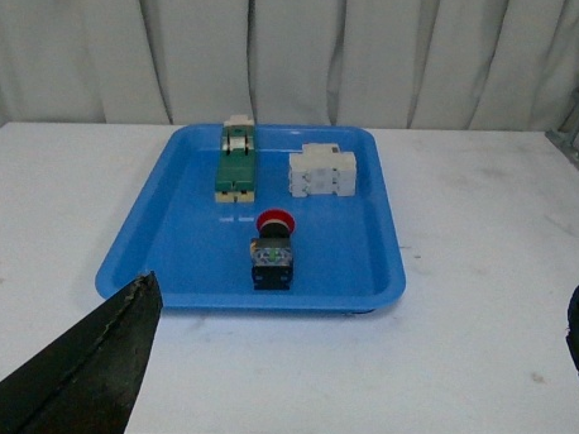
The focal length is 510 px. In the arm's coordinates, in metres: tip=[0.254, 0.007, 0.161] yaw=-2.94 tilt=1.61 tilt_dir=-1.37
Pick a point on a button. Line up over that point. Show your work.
Button: pixel (274, 249)
Going straight down, the gripper lands: below the picture
Error right in the picture ≈ -0.035 m
Error up in the picture ≈ 0.291 m
Picture right, in the arm's axes = (cos(yaw), sin(yaw)) = (cos(-2.94), sin(-2.94)) = (-0.980, -0.200)
Picture up, in the arm's axes = (-sin(yaw), cos(yaw)) = (0.200, -0.980)
Move = error right × picture right + error up × picture up = -0.035 × (-0.980, -0.200) + 0.291 × (0.200, -0.980) = (0.092, -0.278) m
New position = tip + move = (0.254, 0.007) + (0.092, -0.278) = (0.346, -0.271) m
Distance to move = √(0.092² + (-0.278)²) = 0.293 m
Lined up before the move (within 0.02 m)? 0.293 ≥ 0.02, so no
